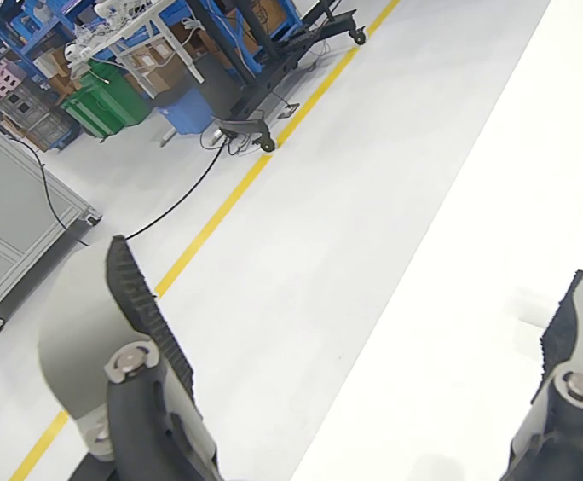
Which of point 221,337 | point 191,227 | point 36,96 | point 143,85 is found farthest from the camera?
point 36,96

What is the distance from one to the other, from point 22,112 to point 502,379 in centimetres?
573.7

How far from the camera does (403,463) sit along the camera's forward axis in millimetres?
254

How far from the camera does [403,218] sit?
4.160 ft

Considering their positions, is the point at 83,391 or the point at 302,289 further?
the point at 302,289

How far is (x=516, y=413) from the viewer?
0.768ft

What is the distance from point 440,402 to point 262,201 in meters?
1.60

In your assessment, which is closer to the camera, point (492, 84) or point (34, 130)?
point (492, 84)

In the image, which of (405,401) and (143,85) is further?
(143,85)

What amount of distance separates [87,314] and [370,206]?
1.35 m

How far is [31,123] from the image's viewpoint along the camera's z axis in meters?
4.94

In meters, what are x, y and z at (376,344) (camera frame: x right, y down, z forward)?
(0.069, 0.085, 0.326)

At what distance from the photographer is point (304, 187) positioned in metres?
1.72

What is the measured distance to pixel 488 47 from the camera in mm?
1666

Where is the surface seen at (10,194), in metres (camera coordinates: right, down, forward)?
(-1.560, -0.254, 2.490)

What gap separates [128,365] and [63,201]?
293.3 cm

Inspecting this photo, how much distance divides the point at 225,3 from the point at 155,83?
2.363 feet

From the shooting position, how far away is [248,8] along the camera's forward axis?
2.39m

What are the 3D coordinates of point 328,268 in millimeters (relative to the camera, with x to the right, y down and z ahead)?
(119, 89, 1314)

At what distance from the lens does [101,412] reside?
9.0 cm

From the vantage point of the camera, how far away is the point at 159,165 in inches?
115.20

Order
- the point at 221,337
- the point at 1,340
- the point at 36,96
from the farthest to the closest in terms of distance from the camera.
the point at 36,96
the point at 1,340
the point at 221,337

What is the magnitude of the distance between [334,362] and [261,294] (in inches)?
17.27
